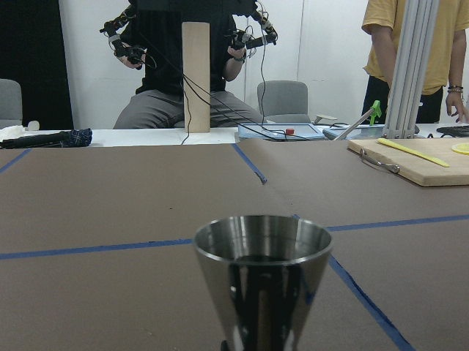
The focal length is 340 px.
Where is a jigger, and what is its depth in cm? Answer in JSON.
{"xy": [256, 248], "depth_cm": 18.7}
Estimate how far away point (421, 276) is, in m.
0.303
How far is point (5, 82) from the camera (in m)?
2.036
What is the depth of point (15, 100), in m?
2.084
